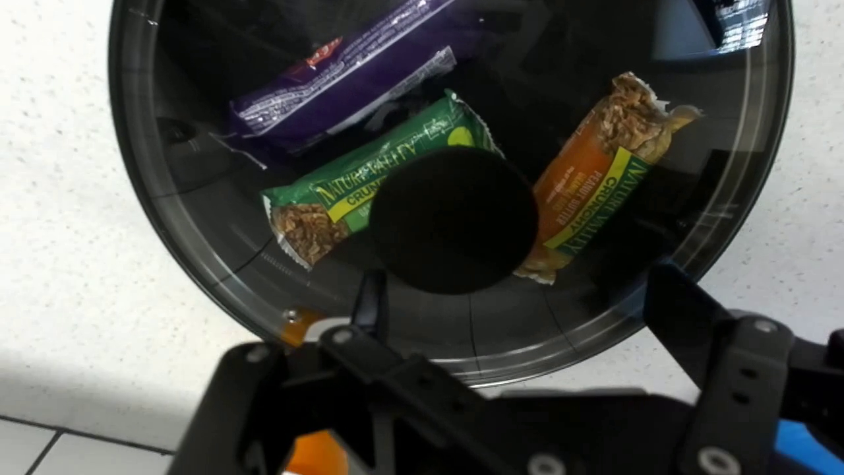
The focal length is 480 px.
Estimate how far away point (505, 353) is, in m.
0.29
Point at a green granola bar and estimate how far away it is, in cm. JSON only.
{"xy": [359, 175], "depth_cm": 24.9}
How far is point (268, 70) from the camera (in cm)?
24.3
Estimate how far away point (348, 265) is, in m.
0.30
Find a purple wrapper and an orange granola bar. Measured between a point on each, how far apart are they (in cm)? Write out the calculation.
Purple wrapper: pixel (349, 82), depth ≈ 21.9 cm
Orange granola bar: pixel (587, 181), depth ≈ 24.9 cm
Difference across the image ≈ 12.5 cm
Depth difference = 24.9 − 21.9 = 3.0 cm
Straight-line distance = √(difference across the image² + depth difference²) = √(12.5² + 3.0²) = 12.9 cm
